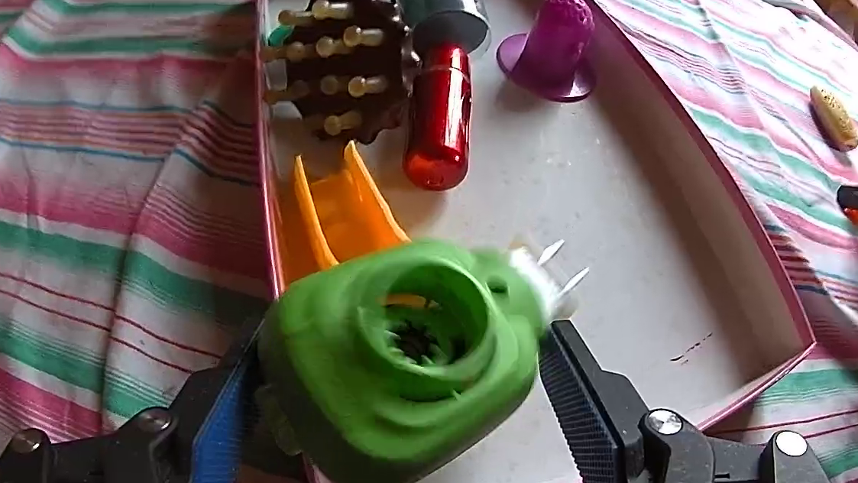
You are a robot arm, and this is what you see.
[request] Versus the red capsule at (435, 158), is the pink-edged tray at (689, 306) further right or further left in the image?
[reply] Right
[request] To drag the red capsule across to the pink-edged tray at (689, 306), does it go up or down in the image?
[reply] Down
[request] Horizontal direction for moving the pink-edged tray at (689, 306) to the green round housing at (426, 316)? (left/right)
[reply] Left
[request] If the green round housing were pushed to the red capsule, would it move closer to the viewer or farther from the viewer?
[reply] Farther
